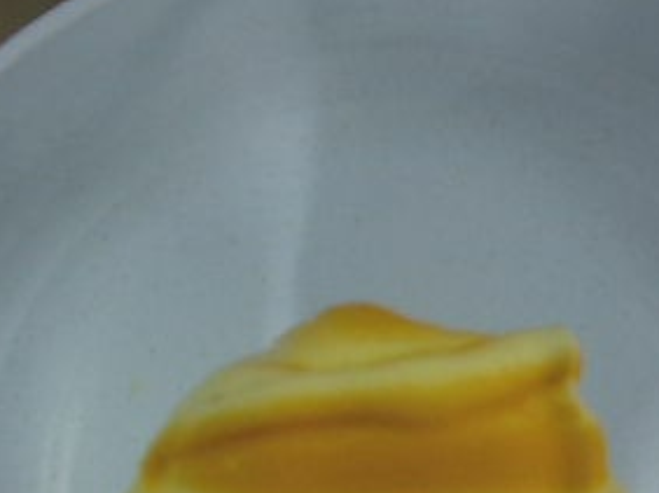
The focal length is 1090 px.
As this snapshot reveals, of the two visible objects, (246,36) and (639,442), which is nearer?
(246,36)

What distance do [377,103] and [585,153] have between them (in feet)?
0.120

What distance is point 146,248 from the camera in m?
0.187

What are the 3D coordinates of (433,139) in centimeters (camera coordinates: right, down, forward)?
(1.7, -1.8, 18.6)

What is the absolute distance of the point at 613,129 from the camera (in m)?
0.187

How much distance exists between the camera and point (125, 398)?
0.191m

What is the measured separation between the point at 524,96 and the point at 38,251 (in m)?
0.085

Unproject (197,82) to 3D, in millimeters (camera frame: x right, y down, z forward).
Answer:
(-21, -26, 173)

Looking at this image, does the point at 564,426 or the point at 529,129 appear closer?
the point at 564,426

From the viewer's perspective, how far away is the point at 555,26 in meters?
0.172

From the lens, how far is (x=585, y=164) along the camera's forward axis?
18.8cm

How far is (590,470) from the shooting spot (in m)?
0.136

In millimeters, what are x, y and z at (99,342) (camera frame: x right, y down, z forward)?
(-40, 17, 189)

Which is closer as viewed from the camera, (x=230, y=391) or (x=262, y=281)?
(x=230, y=391)

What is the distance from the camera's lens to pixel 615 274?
19.2 cm

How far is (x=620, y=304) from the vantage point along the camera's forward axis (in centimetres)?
19.3

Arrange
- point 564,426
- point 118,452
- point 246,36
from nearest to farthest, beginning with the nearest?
1. point 564,426
2. point 246,36
3. point 118,452

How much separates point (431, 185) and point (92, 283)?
61mm

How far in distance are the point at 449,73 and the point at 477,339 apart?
0.193ft

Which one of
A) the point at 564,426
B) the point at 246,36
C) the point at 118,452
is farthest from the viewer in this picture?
the point at 118,452

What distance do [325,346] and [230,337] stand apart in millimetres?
47

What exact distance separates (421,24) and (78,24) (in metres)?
0.054

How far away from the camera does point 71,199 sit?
17.7 cm
